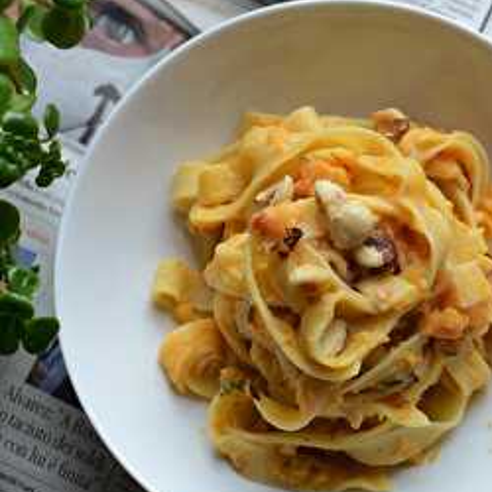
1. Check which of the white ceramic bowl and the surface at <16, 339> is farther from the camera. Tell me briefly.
The white ceramic bowl, it's more distant.
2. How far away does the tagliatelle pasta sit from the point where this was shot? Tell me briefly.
It's about 569 mm away.
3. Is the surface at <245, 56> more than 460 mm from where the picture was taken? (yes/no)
yes
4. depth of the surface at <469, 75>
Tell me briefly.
The camera is 611 mm from the surface at <469, 75>.
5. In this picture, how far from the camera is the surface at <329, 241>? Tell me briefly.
Roughly 573 mm from the viewpoint.
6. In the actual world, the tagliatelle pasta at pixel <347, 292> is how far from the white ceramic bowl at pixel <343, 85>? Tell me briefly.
That's roughly 89 mm.
